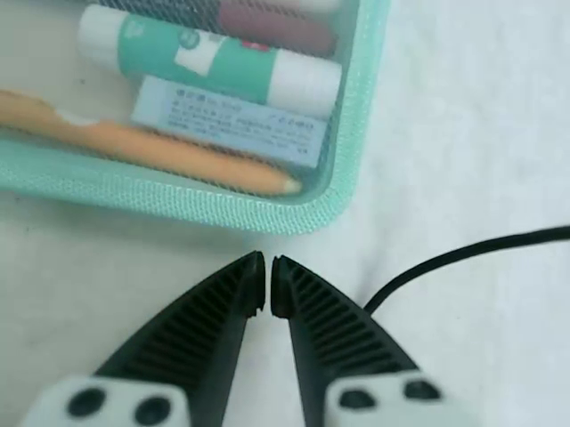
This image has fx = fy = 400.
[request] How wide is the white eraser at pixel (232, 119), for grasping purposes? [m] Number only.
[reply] 0.021
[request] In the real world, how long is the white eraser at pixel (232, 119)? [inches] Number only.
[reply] 3.0
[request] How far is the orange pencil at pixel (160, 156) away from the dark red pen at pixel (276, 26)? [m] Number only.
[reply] 0.075
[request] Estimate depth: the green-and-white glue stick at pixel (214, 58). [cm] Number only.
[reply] 15.9
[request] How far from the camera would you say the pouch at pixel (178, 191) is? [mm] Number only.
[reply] 142
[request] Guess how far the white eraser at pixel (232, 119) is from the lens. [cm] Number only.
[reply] 16.5
